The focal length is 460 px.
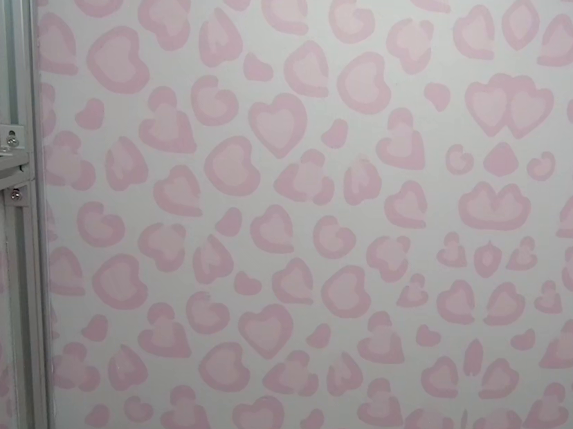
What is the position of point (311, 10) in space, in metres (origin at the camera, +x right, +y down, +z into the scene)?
(0.033, -0.235, 0.565)

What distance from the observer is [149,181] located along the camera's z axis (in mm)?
610

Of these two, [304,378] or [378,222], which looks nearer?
[378,222]

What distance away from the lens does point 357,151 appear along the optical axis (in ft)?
1.97

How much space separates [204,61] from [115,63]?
0.344ft

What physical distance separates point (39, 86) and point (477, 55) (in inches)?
21.25

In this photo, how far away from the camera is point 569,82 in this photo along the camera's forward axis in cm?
57.8

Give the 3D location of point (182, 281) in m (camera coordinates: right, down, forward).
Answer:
(-0.135, 0.083, 0.639)

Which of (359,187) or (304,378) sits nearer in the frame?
(359,187)

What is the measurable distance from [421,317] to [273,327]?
209 millimetres

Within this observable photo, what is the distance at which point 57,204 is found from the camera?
61.7 centimetres

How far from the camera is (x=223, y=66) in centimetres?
58.0

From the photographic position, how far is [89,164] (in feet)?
1.99

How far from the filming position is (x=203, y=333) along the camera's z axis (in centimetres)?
65.6

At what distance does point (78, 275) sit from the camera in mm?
638

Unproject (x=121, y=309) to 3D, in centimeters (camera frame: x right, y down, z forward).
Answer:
(-21.5, 11.8, 64.9)

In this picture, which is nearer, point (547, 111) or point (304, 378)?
point (547, 111)

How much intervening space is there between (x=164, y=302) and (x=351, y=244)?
26.0cm

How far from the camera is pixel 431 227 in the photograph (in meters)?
0.62

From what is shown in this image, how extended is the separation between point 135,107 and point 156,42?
3.07 inches

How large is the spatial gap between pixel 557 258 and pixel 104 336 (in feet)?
2.08
